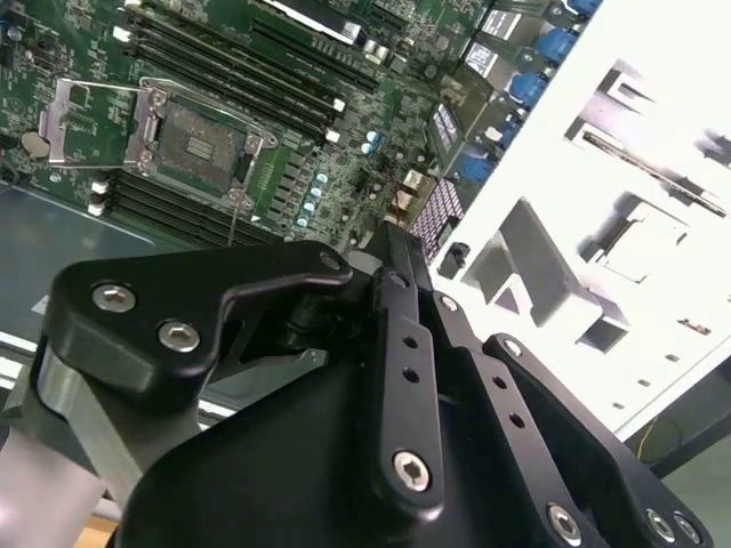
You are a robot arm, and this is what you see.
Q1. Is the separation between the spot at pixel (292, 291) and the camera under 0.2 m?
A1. yes

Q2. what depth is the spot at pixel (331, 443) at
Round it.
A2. 0.07 m

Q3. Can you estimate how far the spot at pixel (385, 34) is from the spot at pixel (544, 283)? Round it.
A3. 0.19 m

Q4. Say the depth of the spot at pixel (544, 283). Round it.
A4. 0.28 m

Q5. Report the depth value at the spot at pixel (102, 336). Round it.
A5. 0.06 m

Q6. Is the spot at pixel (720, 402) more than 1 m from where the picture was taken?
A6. yes

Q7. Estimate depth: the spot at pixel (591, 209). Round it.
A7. 0.37 m

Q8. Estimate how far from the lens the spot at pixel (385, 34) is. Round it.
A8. 0.29 m

